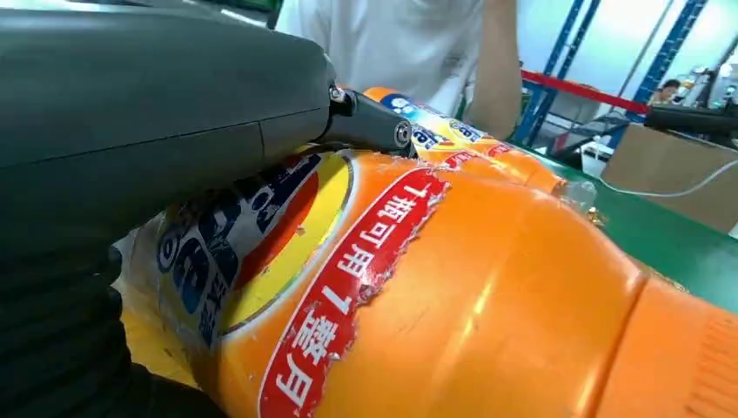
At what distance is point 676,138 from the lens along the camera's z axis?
554 mm
